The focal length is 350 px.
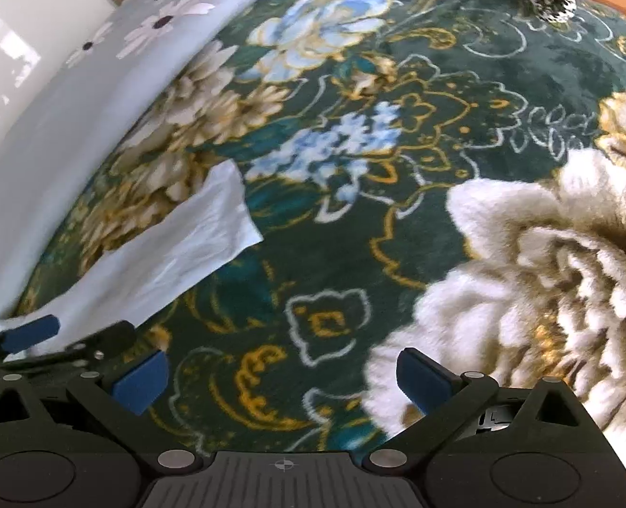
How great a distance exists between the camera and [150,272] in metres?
0.274

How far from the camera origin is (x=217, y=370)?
22.5 cm

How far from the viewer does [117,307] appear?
28.3cm

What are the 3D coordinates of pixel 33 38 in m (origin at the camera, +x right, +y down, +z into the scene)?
(-1.185, -0.979, 0.982)

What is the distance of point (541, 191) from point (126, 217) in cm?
38.1

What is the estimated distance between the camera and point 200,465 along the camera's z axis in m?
0.052

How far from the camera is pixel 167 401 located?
23.0cm

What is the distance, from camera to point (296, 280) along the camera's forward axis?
23.3cm

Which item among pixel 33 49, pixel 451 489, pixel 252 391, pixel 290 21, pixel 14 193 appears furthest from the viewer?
pixel 33 49

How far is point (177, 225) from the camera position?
0.282 meters

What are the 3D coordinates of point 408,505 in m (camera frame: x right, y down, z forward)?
(0.015, 0.038, 0.043)

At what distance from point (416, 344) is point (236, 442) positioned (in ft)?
0.409

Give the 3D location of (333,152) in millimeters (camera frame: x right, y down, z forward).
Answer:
(17, -78, 267)

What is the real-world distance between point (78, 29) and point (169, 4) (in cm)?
112.8

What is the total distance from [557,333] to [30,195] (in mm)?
654

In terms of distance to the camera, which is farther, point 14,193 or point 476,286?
point 14,193

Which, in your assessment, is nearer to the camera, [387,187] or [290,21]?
[387,187]

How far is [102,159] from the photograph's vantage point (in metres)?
0.427

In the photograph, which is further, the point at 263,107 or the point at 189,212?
the point at 263,107

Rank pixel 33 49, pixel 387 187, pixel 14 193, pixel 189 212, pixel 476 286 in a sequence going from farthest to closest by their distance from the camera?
pixel 33 49 → pixel 14 193 → pixel 189 212 → pixel 387 187 → pixel 476 286

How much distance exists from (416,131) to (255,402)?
21.5cm

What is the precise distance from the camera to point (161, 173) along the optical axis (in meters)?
0.358

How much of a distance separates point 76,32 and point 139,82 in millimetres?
1323
